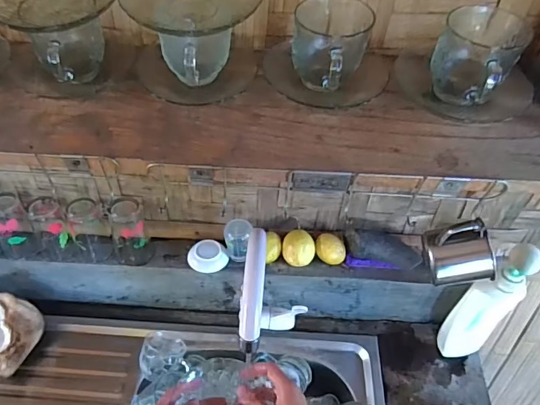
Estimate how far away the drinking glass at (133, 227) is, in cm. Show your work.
Edge pixels: (122, 196), (138, 266)
Real size ~ 12.0 cm
Size in pixels = sqrt((138 - 122)**2 + (266 - 196)**2) = 72 px
Focal length ~ 430 px
Distance = focal length * real size / size in pixels = 430 * 12.0 / 72 = 71.7 cm
